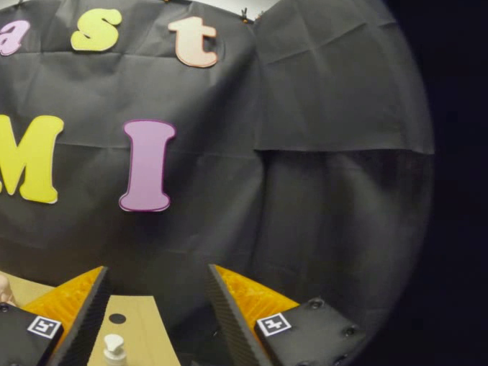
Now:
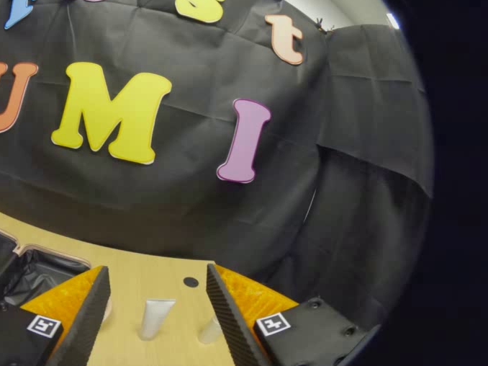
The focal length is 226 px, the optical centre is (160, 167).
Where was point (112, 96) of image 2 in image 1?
[18, 143]
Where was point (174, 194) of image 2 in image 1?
[87, 230]
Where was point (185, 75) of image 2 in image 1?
[79, 110]
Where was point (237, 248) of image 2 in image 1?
[174, 281]
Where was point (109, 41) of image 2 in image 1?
[15, 92]
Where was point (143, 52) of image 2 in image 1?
[43, 95]
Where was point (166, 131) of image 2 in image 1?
[66, 168]
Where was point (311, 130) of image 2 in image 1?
[243, 135]
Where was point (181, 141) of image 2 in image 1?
[80, 177]
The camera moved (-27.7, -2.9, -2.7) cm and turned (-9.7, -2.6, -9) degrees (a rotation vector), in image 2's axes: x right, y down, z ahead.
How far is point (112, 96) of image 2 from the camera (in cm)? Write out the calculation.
Same point in image 1: (18, 143)
Lens distortion: too large to triangulate
Estimated depth ≈ 70.1 cm
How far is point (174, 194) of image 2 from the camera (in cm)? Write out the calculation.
Same point in image 1: (87, 230)
Lens distortion: too large to triangulate
Estimated depth ≈ 74.9 cm
